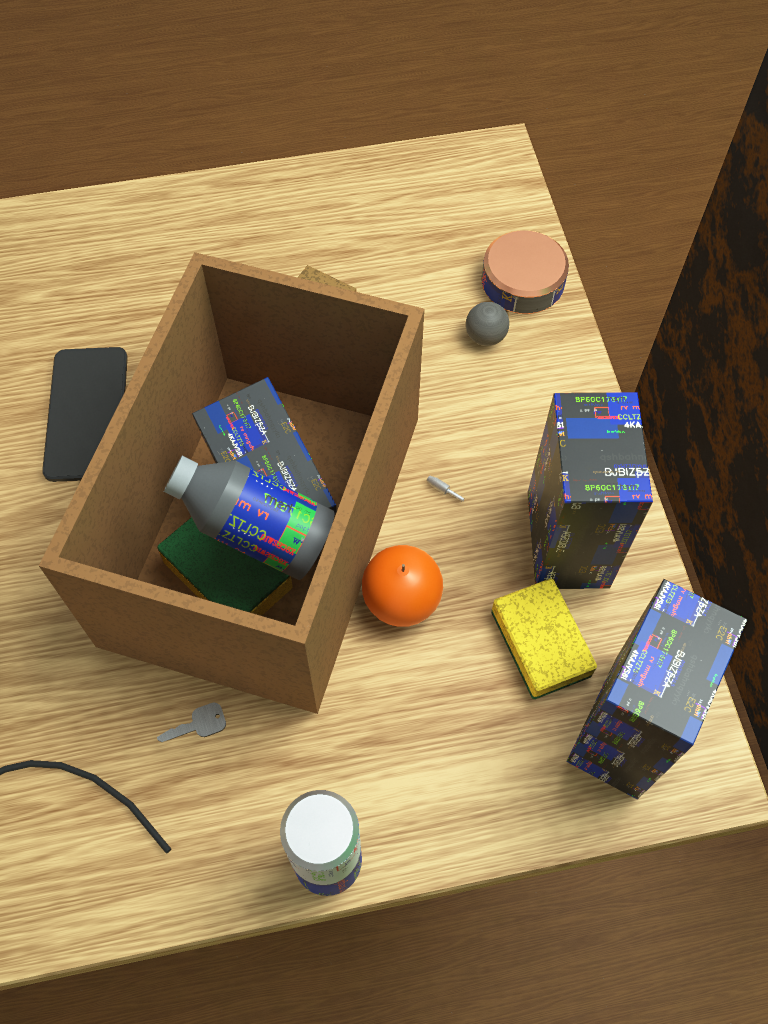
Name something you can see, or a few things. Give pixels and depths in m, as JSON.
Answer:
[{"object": "ball", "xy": [487, 323], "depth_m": 1.013}, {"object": "plug", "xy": [442, 487], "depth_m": 0.965}]

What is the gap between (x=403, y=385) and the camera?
0.856m

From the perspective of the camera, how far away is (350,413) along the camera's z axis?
1.008m

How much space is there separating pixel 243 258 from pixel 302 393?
0.187 m

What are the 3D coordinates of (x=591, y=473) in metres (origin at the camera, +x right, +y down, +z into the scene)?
(0.156, -0.029, 0.792)

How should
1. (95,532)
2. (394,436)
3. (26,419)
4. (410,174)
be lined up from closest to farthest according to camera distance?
1. (95,532)
2. (394,436)
3. (26,419)
4. (410,174)

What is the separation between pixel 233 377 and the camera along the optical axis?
102.1 centimetres

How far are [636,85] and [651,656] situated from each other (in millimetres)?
1761

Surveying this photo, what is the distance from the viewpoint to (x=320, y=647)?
2.619 ft

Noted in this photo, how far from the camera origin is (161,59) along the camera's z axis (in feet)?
7.167

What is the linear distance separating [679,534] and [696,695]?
1021 millimetres

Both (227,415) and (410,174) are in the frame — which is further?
(410,174)

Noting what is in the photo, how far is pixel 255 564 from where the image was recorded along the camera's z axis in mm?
900

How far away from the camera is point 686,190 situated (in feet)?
6.646

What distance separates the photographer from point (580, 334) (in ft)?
3.460

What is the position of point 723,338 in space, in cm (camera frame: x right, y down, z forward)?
(45.5, -23.3, 141.7)

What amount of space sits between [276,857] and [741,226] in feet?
3.118

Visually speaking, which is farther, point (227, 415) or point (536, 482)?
point (536, 482)
